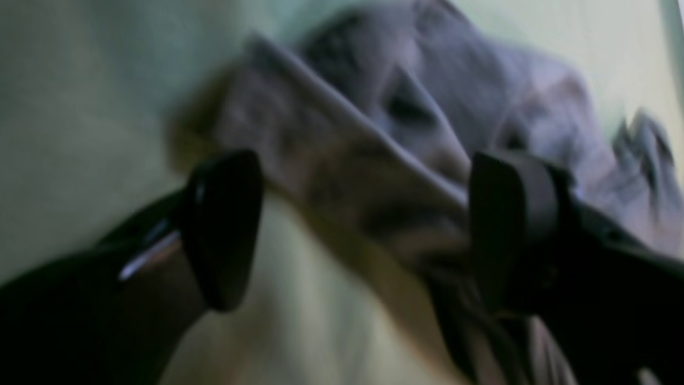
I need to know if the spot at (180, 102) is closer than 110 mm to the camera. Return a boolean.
False
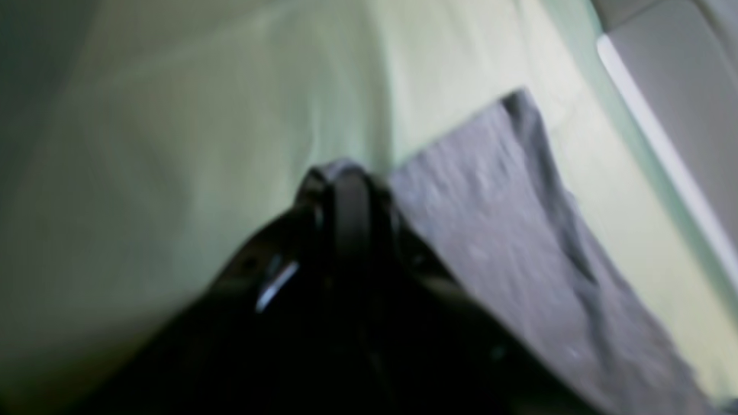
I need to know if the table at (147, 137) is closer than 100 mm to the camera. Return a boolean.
False
